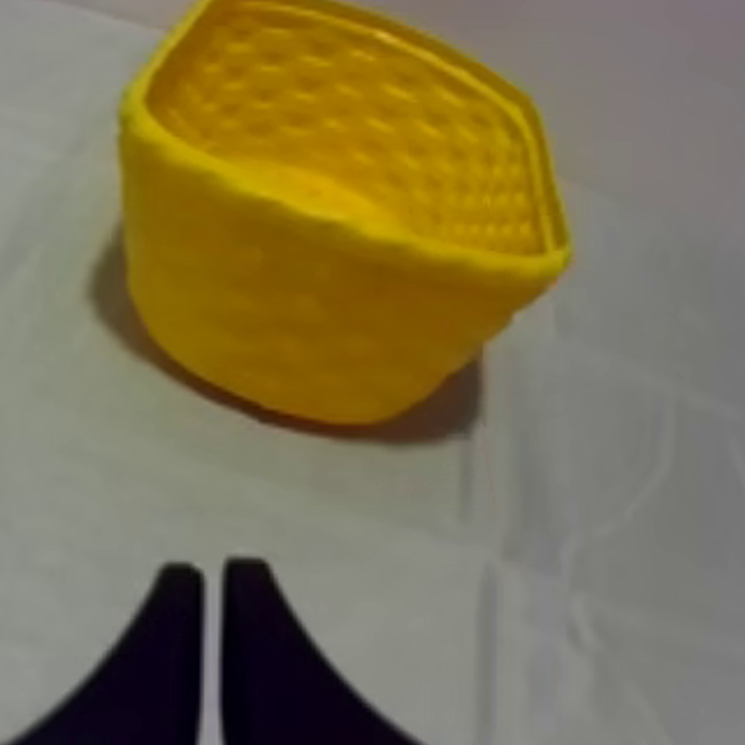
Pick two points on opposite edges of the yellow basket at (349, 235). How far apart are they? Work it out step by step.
Actual size: about 16.0 cm
Opposite edges: (122, 131), (533, 296)
Size in the image = sqrt((533 - 122)^2 + (296 - 131)^2) = 443 px
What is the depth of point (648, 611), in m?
0.364
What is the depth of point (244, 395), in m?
0.370
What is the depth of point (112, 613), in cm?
29.6
